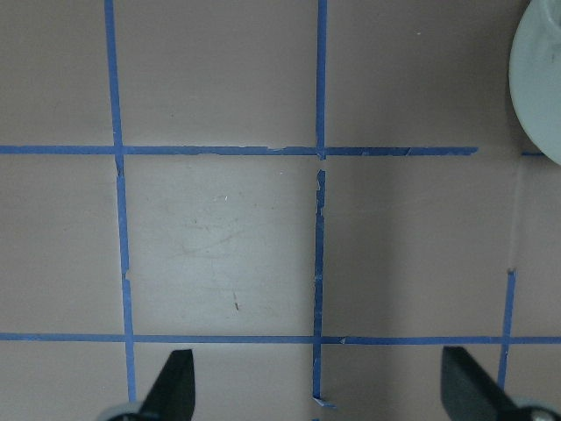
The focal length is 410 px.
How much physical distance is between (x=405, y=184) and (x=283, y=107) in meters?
0.170

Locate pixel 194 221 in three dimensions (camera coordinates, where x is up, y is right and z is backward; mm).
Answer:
(-14, -109, -491)

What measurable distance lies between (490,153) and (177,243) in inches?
15.30

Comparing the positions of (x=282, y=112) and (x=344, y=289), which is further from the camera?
(x=344, y=289)

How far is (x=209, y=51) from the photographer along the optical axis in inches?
18.02

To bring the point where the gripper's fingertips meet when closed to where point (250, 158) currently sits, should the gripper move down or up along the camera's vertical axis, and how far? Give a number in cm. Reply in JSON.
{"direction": "up", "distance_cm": 11.9}

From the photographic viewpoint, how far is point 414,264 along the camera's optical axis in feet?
1.639

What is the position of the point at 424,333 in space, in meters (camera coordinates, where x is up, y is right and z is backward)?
(-0.158, 0.178, -0.515)

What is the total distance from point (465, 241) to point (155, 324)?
1.310 ft

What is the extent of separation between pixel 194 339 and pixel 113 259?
0.143 meters

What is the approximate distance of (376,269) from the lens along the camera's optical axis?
1.643 ft

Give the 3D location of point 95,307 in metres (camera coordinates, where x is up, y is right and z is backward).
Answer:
(-0.123, -0.238, -0.511)

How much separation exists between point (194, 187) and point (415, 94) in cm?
27.9

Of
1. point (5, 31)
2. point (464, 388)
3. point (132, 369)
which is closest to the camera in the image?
point (464, 388)

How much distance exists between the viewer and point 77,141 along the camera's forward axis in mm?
475

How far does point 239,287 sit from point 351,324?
0.488 feet

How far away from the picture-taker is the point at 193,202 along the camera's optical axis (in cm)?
48.7

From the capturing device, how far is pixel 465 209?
0.488 meters

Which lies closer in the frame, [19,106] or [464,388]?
[464,388]

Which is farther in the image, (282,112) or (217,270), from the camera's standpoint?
(217,270)

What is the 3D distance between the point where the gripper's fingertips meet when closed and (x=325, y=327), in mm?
368

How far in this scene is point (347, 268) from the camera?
1.643 feet

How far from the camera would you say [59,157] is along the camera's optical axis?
479 mm

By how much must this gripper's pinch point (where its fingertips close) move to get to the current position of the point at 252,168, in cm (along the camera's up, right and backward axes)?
(10.7, -4.9, -32.0)

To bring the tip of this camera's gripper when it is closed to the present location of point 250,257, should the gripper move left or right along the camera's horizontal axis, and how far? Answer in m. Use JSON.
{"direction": "left", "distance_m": 0.054}

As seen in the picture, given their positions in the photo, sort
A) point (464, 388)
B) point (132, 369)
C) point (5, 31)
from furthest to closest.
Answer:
point (132, 369) → point (5, 31) → point (464, 388)

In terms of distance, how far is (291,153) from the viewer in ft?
1.565
